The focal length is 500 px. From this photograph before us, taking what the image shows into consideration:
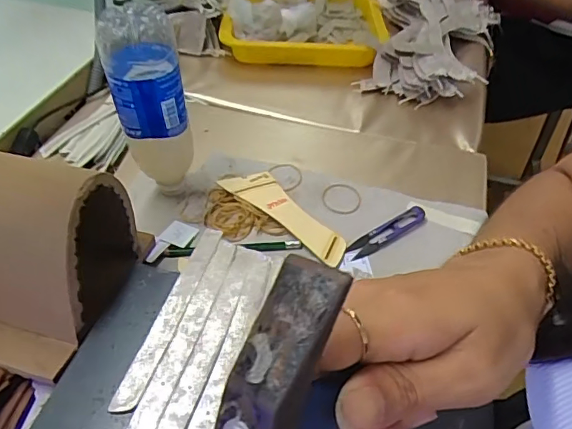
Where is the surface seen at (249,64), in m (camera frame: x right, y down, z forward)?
(-0.055, -0.225, 0.747)

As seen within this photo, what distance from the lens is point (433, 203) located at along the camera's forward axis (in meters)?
0.554

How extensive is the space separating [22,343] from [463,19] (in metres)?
0.770

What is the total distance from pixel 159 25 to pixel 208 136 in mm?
228

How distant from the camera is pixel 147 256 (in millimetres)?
489

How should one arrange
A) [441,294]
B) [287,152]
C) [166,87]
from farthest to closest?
[287,152] → [166,87] → [441,294]

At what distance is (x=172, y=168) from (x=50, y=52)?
1.238 feet

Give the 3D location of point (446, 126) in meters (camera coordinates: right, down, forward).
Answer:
(0.215, -0.118, 0.669)

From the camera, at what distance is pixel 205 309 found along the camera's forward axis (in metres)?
0.398

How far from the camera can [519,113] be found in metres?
1.097

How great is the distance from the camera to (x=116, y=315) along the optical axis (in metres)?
0.397

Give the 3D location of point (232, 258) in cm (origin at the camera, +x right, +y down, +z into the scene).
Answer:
(-4.7, 3.9, 44.3)

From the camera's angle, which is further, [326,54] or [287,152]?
[326,54]

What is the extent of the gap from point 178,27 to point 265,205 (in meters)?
0.344

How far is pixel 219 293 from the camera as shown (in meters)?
0.409

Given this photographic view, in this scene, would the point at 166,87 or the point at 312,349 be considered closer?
the point at 312,349

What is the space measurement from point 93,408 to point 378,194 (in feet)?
1.172

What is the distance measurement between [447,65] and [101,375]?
0.589 meters

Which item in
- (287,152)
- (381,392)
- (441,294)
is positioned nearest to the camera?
(381,392)

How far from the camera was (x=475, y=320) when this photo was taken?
0.603 ft

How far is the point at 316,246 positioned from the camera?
504mm

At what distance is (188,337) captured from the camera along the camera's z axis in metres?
0.382

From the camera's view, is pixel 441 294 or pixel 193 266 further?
pixel 193 266
